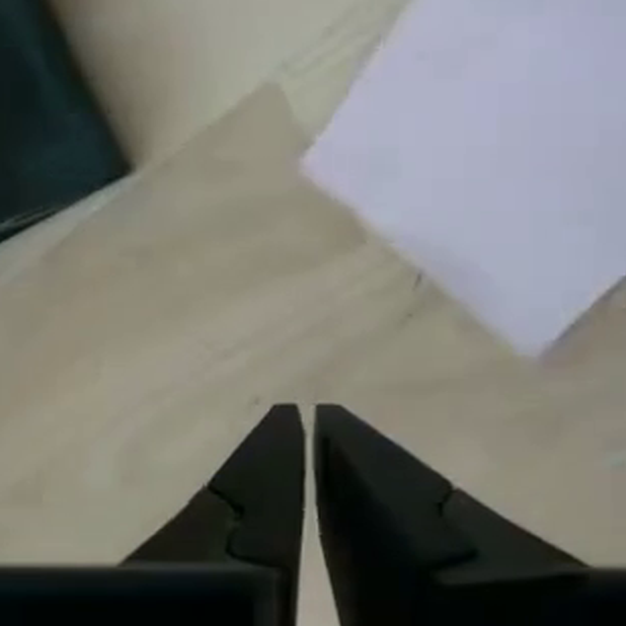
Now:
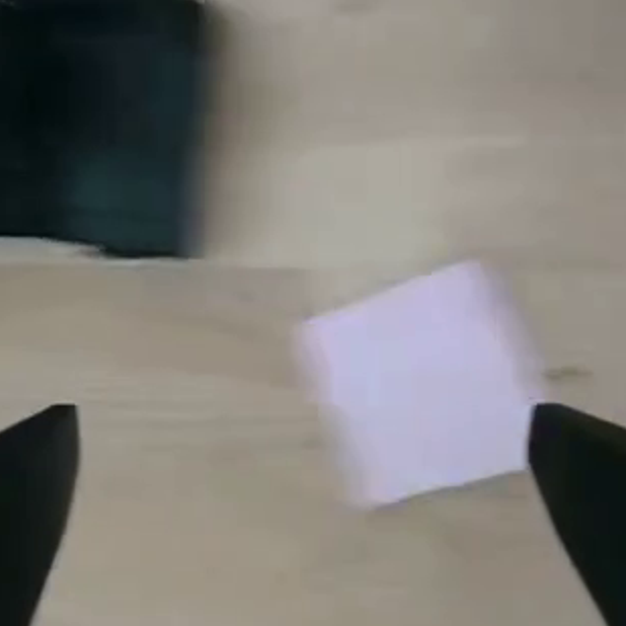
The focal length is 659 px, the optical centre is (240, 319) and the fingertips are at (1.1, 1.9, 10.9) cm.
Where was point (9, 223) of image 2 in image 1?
out of view
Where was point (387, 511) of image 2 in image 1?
[572, 343]
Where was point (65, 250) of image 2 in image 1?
[26, 242]
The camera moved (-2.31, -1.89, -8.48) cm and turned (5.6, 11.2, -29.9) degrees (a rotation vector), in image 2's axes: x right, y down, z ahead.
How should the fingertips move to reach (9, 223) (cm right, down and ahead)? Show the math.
In image 1: out of view, so can't triangulate
Depth ≈ 31.1 cm
Right of the camera = (x − centre x) × depth / focal length = (9 − 240) × 31.1 / 659 = -10.9 cm
Down from the camera = (y − centre y) × depth / focal length = (223 − 319) × 31.1 / 659 = -4.5 cm
Offset = (right, down, depth) − fingertips = (-10.9, -4.5, 31.1) − (1.1, 1.9, 10.9) = (-12.0, -6.4, 20.2) cm
Between the fingers? no
